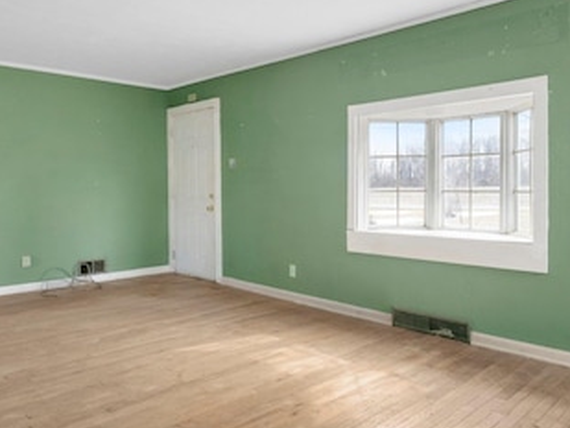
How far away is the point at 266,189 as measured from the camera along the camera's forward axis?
17.8 feet

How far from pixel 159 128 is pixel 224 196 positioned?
1519 millimetres

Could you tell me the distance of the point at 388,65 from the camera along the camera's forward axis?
422cm

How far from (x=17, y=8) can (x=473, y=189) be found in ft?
12.7

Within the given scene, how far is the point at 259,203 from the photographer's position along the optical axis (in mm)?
5513

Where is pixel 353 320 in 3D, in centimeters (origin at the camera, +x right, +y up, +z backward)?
(61, -95, -450)

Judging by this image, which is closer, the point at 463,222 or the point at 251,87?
the point at 463,222

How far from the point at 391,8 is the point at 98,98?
3917 millimetres

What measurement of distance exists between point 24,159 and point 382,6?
165 inches

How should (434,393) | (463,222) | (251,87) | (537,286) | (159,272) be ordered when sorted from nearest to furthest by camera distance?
(434,393)
(537,286)
(463,222)
(251,87)
(159,272)

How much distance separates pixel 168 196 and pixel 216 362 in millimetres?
3754

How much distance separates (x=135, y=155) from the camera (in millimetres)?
6388

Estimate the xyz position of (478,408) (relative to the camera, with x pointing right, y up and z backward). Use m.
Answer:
(1.06, -1.06, -2.76)

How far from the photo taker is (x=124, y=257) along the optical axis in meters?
6.34

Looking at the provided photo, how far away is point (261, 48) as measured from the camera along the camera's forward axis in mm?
4798

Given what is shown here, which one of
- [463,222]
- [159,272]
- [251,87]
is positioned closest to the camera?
[463,222]

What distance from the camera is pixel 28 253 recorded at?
18.1 feet

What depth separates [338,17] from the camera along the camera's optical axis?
3.88 m

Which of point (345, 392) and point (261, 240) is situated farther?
point (261, 240)

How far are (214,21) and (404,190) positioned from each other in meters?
2.24

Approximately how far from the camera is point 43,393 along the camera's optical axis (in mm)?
2925

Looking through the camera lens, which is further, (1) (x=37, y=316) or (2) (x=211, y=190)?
(2) (x=211, y=190)

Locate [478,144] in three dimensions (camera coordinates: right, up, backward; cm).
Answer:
(158, 58, -401)
